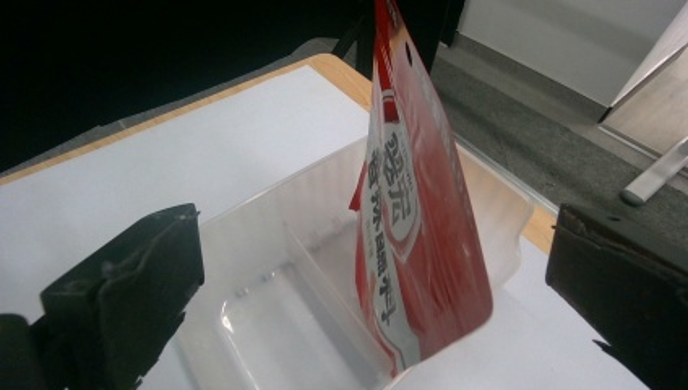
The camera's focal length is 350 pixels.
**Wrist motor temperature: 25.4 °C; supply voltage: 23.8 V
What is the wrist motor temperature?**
25.4 °C

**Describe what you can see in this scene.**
A see-through plastic container with a divider sits on a table, and a shiny printed packet stands upright in it. Two dark gripper fingers show at the left and right edges. Behind the table there is some floor and part of a wall.

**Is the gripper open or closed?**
The gripper is open, with its two fingers wide apart.

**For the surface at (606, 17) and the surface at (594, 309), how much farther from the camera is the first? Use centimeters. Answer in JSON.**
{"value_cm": 119}

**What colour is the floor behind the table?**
The floor is grey.

